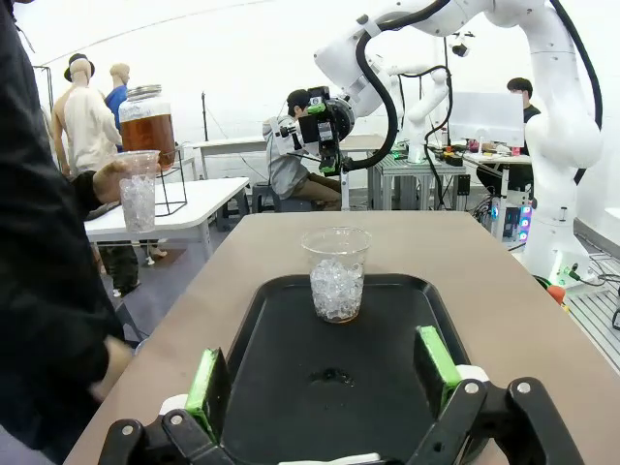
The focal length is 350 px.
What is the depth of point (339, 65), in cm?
64.5
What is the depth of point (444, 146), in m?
2.646
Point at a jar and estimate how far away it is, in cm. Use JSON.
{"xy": [145, 115], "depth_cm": 84.4}
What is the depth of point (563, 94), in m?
0.536
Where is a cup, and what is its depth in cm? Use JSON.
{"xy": [330, 297], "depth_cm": 42.9}
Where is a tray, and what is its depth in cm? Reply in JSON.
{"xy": [324, 391], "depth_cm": 33.6}
